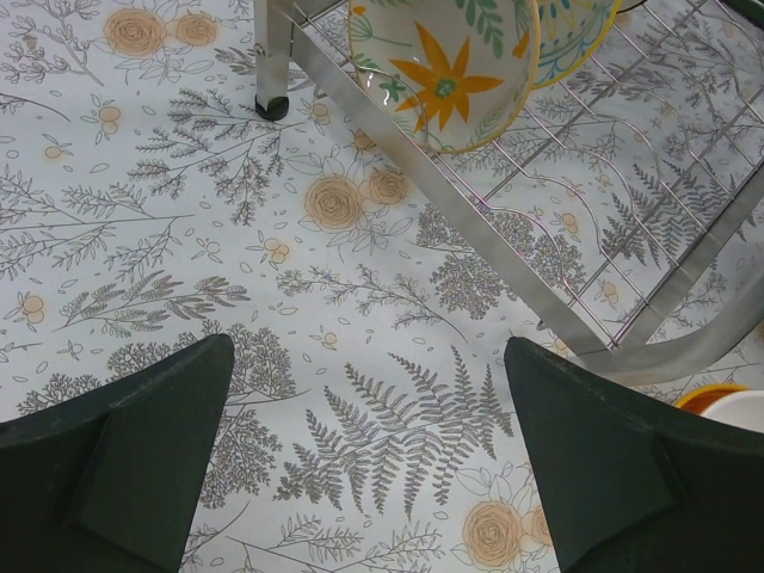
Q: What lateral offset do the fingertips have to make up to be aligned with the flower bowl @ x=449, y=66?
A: 4.9 centimetres right
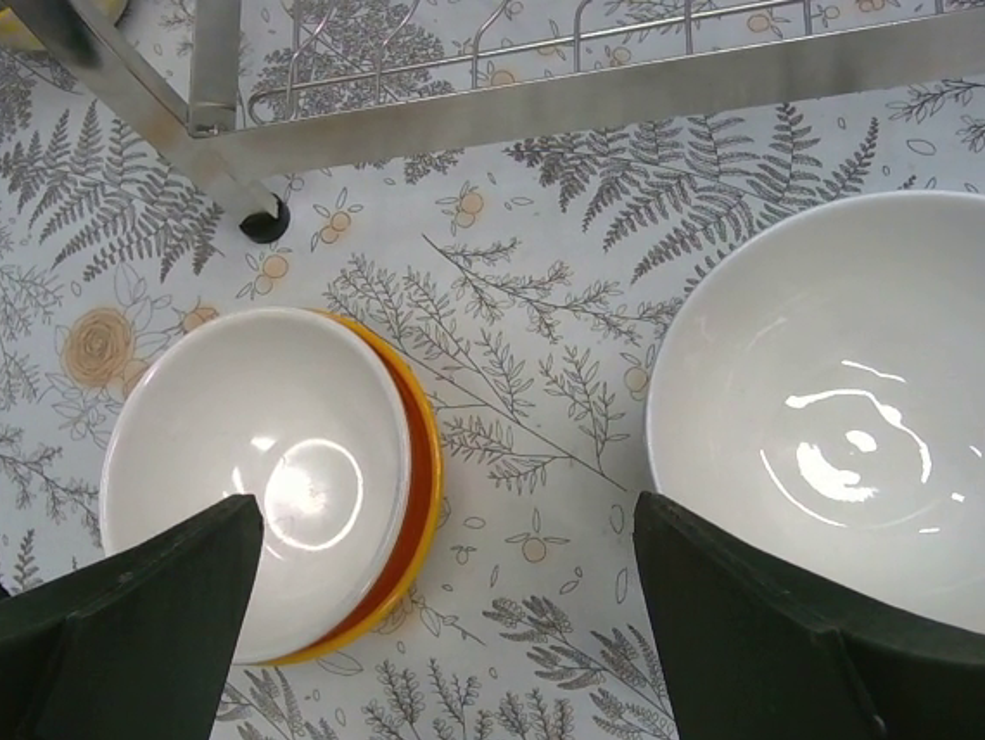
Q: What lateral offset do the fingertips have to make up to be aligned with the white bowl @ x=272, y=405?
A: 6.8 centimetres left
